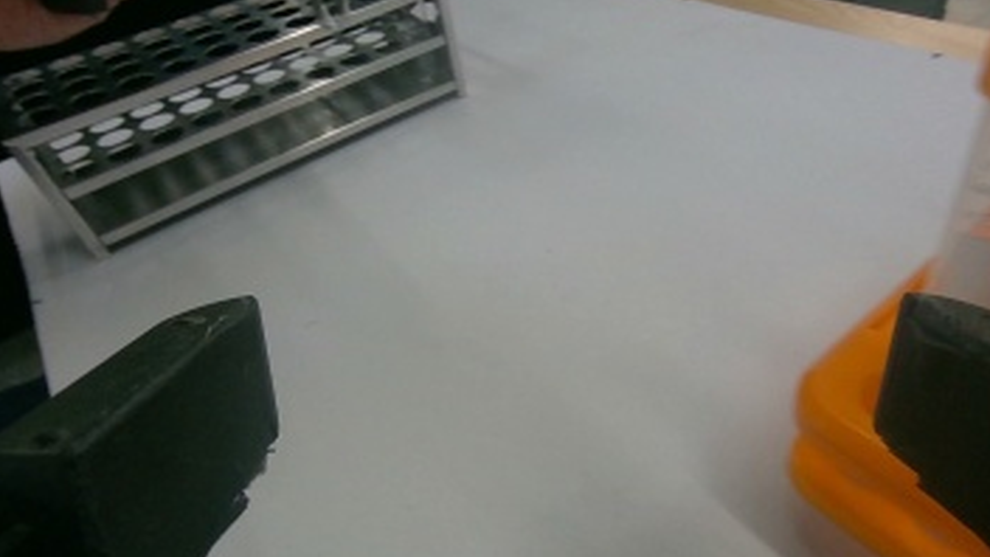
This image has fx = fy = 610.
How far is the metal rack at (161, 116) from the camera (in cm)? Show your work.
Real span ≈ 23.9 cm
Opposite edges: (31, 174), (450, 34)
Span in the image = √((450 − 31)² + (174 − 34)²) = 442 px
Distance = focal length × real span ÷ span in the image = 610 × 23.9 ÷ 442 = 33.0 cm
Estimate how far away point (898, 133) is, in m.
0.315
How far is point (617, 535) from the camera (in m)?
0.185
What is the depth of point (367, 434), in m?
0.224
